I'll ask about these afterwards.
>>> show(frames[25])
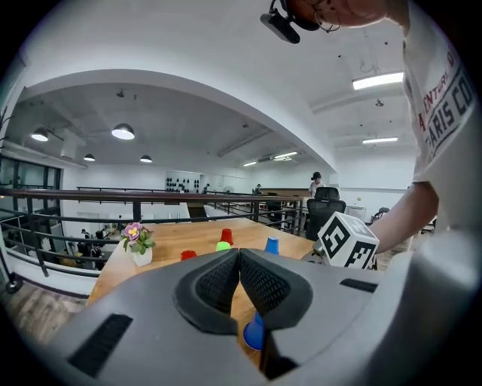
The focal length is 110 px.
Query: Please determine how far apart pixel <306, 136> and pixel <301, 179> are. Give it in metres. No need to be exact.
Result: 3.3 m
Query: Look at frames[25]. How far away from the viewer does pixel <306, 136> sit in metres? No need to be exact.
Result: 2.1 m
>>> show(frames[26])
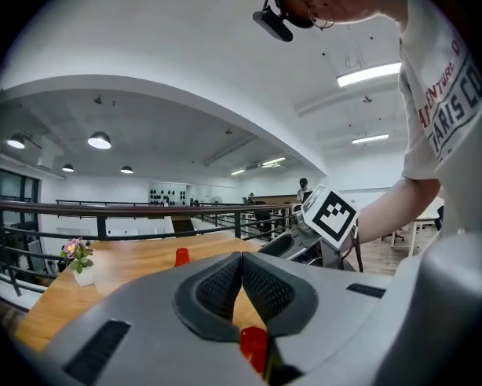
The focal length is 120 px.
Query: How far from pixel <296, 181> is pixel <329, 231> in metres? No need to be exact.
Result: 5.6 m
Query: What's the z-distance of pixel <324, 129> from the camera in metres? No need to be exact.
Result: 3.2 m
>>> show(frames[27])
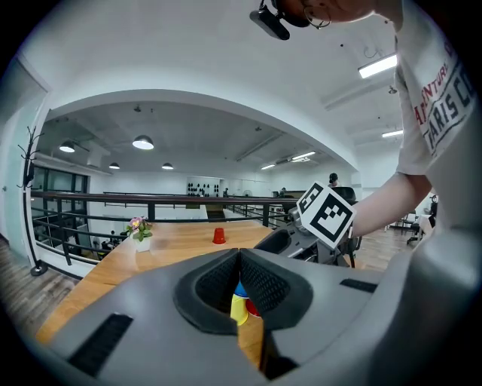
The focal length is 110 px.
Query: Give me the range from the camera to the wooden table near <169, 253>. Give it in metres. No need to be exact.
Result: 0.4 m
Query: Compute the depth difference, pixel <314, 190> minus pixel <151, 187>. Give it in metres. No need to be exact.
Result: -4.8 m
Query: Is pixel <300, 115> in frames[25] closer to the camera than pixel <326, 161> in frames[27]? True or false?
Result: True
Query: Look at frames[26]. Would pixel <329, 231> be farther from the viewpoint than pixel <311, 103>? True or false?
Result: False
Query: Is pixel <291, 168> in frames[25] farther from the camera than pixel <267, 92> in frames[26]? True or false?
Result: True
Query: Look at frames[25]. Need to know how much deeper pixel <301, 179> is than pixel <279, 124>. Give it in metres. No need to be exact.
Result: 3.5 m
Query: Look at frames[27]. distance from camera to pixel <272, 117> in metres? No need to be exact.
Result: 1.4 m
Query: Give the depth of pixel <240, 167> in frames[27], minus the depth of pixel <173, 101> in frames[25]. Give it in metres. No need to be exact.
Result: 3.6 m
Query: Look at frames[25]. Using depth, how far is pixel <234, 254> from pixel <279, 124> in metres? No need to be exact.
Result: 1.9 m
